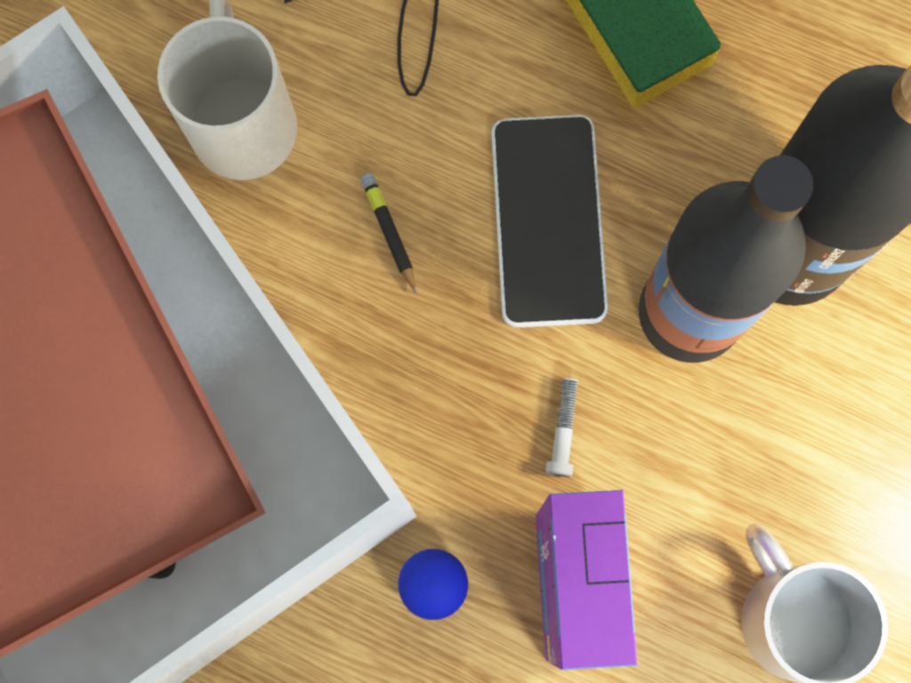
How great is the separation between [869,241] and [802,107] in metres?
0.230

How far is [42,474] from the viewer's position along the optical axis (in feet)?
2.903

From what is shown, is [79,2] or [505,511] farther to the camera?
[79,2]

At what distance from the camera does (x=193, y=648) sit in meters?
0.841

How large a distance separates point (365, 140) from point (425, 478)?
253mm

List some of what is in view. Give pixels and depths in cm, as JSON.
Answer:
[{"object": "mug", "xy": [810, 617], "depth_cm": 95.4}]

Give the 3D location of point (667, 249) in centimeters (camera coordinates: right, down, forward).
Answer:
(13.0, -5.6, 85.5)

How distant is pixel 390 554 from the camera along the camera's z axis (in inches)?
38.18

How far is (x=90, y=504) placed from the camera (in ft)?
2.929

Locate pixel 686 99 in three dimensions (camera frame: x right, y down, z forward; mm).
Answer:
(170, -179, 1031)

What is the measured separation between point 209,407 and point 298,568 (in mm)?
125

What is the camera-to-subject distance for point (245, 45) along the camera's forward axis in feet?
3.177

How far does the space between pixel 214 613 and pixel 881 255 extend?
21.09 inches

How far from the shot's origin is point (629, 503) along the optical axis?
0.975m

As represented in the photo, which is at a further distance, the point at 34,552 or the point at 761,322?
the point at 761,322

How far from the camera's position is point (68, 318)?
35.13 inches

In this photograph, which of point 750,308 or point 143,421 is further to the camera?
point 143,421

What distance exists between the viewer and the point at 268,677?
0.955 m
